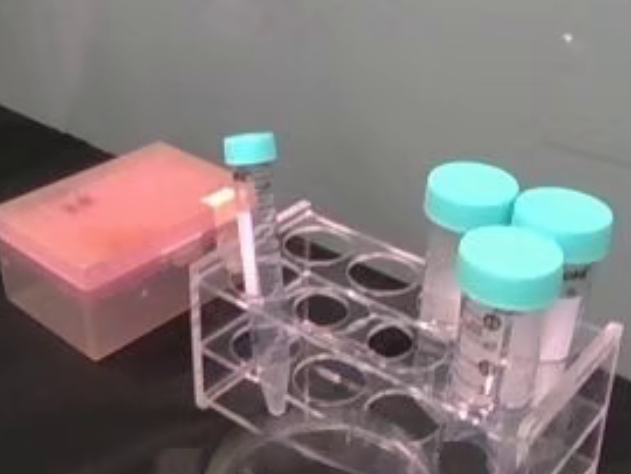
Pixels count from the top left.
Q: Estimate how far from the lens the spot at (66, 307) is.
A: Roughly 44.6cm
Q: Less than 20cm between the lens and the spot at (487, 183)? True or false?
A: False
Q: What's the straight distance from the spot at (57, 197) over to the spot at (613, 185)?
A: Roughly 44.9cm
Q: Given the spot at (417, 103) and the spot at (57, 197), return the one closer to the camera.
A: The spot at (57, 197)
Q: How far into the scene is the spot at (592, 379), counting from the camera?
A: Roughly 38.1cm
